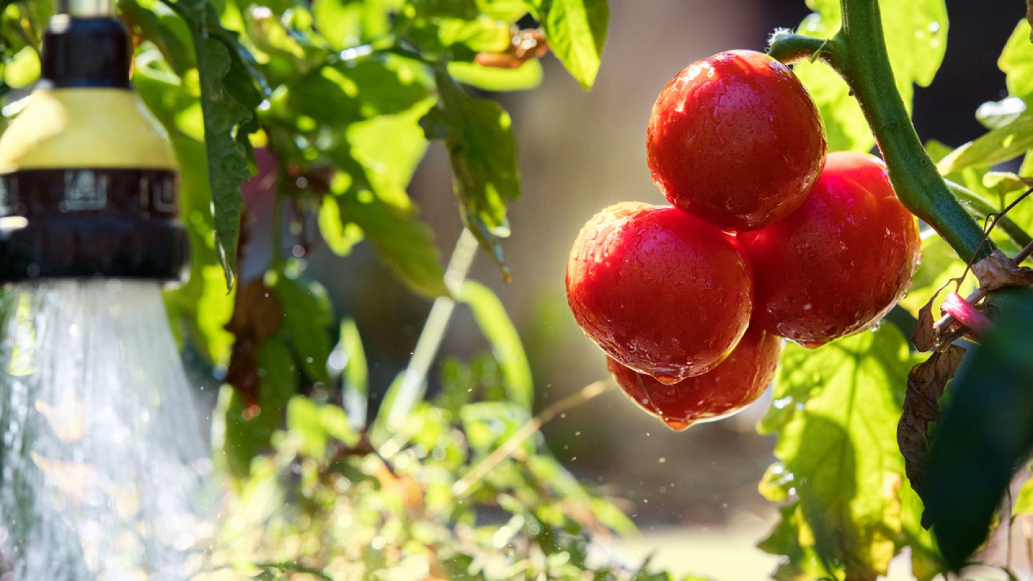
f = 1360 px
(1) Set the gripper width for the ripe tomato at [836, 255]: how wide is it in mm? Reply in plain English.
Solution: Approximately 60mm.
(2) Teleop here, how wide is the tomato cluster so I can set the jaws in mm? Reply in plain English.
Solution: Somewhere near 104mm.
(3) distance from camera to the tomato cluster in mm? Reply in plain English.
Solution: I'd say 438mm.
